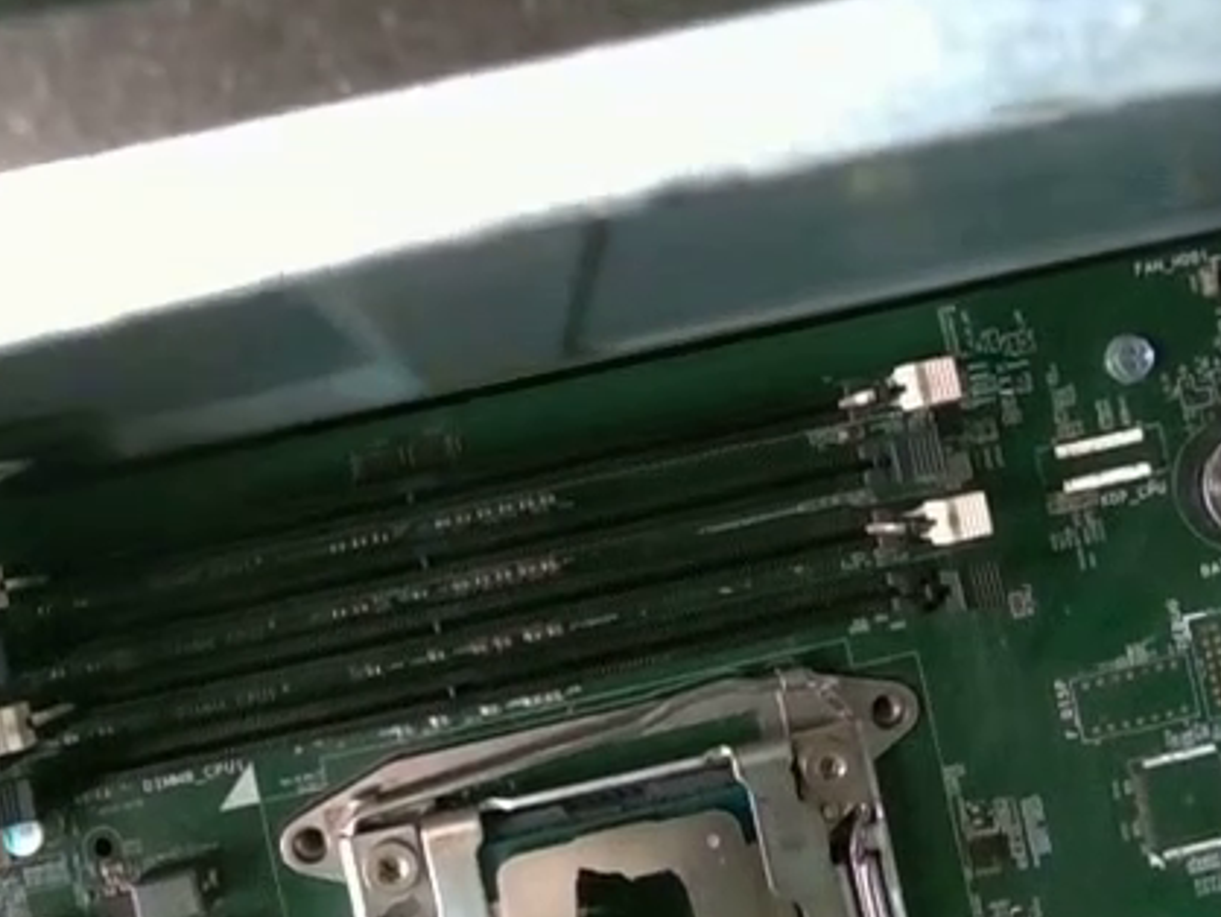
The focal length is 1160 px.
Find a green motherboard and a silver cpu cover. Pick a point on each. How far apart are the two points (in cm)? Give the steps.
Green motherboard: at (1099, 503), depth ~ 18.8 cm
Silver cpu cover: at (734, 787), depth ~ 18.0 cm
Difference in the image plane ~ 7.5 cm
Depth difference = 18.8 - 18.0 = 0.8 cm
Total distance = sqrt(difference in the image plane**2 + depth difference**2) = sqrt(7.5**2 + 0.8**2) = 7.5 cm
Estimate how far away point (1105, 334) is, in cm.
19.0
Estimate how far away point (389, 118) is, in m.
0.037
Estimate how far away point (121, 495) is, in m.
0.183
